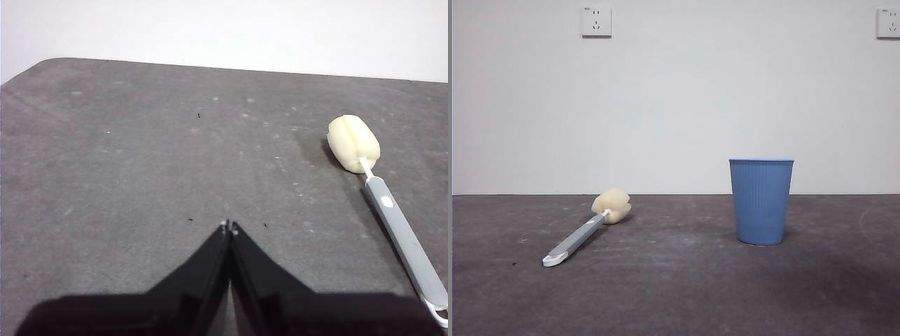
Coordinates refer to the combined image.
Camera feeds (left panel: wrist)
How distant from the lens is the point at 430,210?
0.35 meters

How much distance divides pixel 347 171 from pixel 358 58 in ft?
1.45

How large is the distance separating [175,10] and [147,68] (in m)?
0.13

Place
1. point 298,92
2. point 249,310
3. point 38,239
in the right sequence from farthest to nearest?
point 298,92 > point 38,239 > point 249,310

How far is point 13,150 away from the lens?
37.8cm

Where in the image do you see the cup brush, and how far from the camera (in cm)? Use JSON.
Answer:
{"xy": [392, 217], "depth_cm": 30.4}

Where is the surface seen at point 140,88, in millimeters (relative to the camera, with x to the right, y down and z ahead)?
(-163, -144, 578)

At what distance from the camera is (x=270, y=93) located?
0.62 meters

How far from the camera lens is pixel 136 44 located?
2.274 feet

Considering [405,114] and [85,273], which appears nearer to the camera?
[85,273]

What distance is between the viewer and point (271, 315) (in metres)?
0.06

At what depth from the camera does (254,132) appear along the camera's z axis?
47.4 cm

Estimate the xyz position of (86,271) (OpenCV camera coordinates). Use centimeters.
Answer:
(-11.0, 8.0, 24.6)

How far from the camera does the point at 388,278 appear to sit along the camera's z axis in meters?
0.27

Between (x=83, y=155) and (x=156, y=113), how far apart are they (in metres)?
0.15

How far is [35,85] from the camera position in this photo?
552 mm

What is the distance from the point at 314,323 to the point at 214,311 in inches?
1.91

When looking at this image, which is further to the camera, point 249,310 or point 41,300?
point 41,300
